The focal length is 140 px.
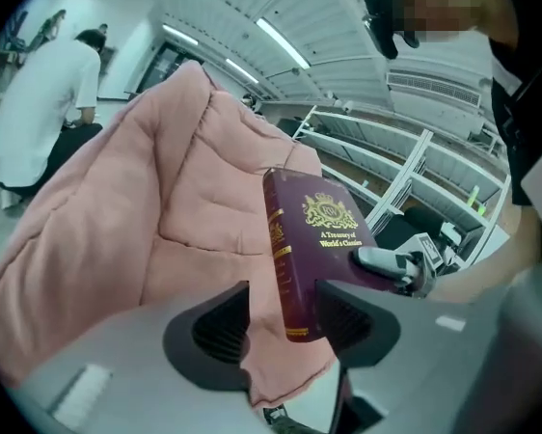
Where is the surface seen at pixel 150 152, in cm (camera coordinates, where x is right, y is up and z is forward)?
(-24.1, 12.3, 23.2)

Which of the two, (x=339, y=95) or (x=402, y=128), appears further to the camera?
(x=339, y=95)

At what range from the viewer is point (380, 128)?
135.6cm

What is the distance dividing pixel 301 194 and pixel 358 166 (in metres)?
2.470

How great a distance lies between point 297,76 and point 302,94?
1060 mm

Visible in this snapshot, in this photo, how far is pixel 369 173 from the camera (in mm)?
1910

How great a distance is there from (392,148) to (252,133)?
87.82 inches

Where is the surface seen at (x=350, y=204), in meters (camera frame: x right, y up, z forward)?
(0.131, 0.019, 0.219)

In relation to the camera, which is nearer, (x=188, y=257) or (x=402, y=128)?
(x=188, y=257)

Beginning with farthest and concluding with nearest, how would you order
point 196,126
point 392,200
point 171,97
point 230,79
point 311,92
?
1. point 230,79
2. point 311,92
3. point 392,200
4. point 196,126
5. point 171,97

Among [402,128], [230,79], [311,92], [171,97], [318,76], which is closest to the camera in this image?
[171,97]

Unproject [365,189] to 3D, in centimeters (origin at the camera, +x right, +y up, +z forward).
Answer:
(102.7, 29.6, 139.3)

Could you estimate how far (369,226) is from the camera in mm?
1302

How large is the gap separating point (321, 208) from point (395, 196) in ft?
5.031

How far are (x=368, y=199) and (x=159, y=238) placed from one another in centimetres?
226.3

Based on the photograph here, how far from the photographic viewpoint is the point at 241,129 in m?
0.419

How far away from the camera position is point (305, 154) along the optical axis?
0.579 metres

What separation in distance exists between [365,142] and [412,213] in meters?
1.720

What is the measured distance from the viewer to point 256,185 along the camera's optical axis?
1.664 feet

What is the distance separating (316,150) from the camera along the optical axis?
9.140 feet

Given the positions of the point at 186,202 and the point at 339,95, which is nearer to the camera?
the point at 186,202

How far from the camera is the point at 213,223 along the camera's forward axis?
397mm

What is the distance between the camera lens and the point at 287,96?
413.5cm
